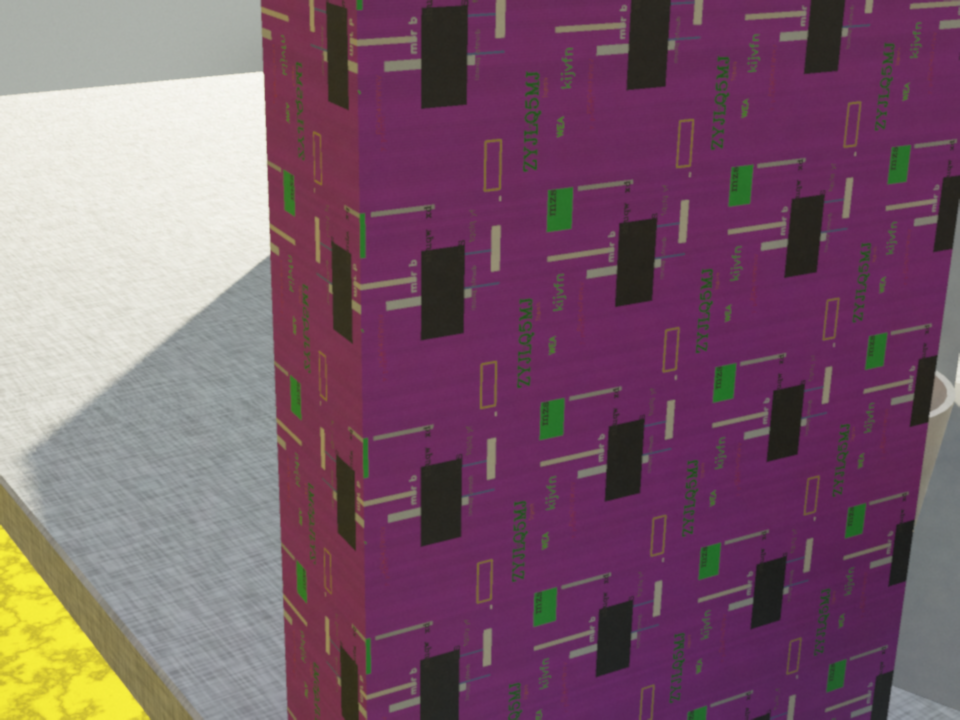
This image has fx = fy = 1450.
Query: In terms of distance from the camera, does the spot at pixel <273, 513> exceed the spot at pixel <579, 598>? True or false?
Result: True.
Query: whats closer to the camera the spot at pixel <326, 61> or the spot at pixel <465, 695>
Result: spot at pixel <326, 61>
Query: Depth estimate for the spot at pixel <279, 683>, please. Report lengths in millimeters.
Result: 523
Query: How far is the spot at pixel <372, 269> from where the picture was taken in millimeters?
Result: 342
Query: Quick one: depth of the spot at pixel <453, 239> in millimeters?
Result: 350
